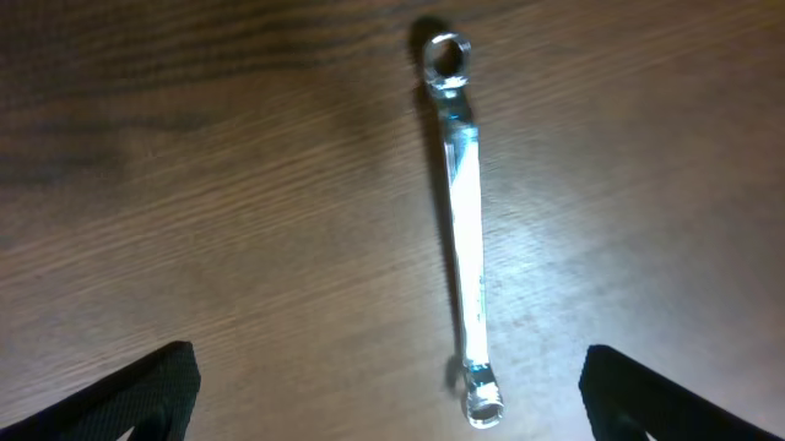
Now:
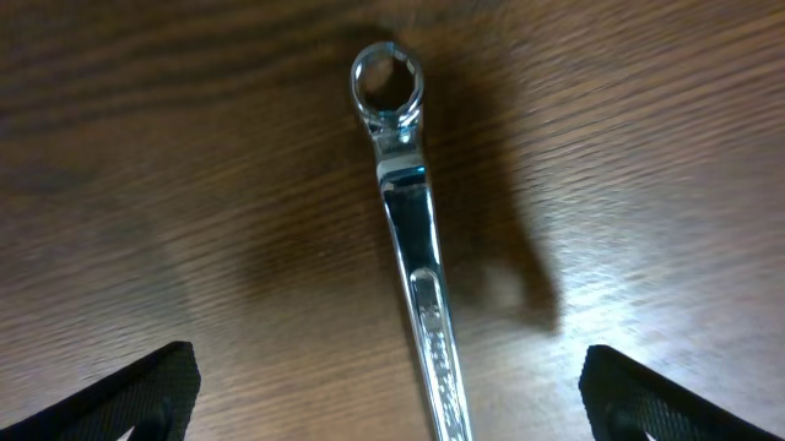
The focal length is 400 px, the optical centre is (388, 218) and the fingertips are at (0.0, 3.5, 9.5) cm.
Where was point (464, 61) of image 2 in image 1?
[491, 45]
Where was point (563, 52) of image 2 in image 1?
[549, 43]
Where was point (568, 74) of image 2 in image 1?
[551, 57]
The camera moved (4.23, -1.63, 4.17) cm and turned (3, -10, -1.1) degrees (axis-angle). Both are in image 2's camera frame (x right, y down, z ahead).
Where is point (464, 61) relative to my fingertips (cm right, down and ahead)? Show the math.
Same point in image 1: (491, 45)
Lens distortion: small
With the camera's turn undone = (491, 45) rotated by (-3, 10, 1.1) degrees = (570, 62)
Parallax in x = 570 - 464 = 106 px
Pixels from centre = 570 - 388 = 182 px
Depth = (focal length * move right - pixels from centre * move ahead) / parallax = (400 * 4.23 - 182 * 4.17) / 106 = (1692 - 758.94) / 106 = 933.06 / 106 = 8.8 cm
Right of the camera = (x - centre x) * depth / focal length = (464 - 388) * 8.8 / 400 = 1.7 cm
Down from the camera = (y - centre y) * depth / focal length = (61 - 218) * 8.8 / 400 = -3.5 cm
From the fingertips = (right, down, depth) - fingertips = (1.7, -3.5, 8.8) - (0.0, 3.5, 9.5) = (1.7, -7.0, -0.7) cm
Would closing now pinch that exact spot? no
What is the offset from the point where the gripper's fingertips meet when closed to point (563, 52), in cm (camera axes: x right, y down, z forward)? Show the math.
Same point in image 1: (549, 43)
Lens distortion: small
With the camera's turn undone = (549, 43) rotated by (-3, 10, 1.1) degrees = (636, 57)
Parallax in x = 636 - 563 = 73 px
Pixels from centre = 636 - 388 = 248 px
Depth = (focal length * move right - pixels from centre * move ahead) / parallax = (400 * 4.23 - 248 * 4.17) / 73 = (1692 - 1034.16) / 73 = 657.84 / 73 = 9.0 cm
Right of the camera = (x - centre x) * depth / focal length = (563 - 388) * 9.0 / 400 = 3.9 cm
Down from the camera = (y - centre y) * depth / focal length = (52 - 218) * 9.0 / 400 = -3.7 cm
From the fingertips = (right, down, depth) - fingertips = (3.9, -3.7, 9.0) - (0.0, 3.5, 9.5) = (3.9, -7.2, -0.5) cm
Would closing now pinch that exact spot? no
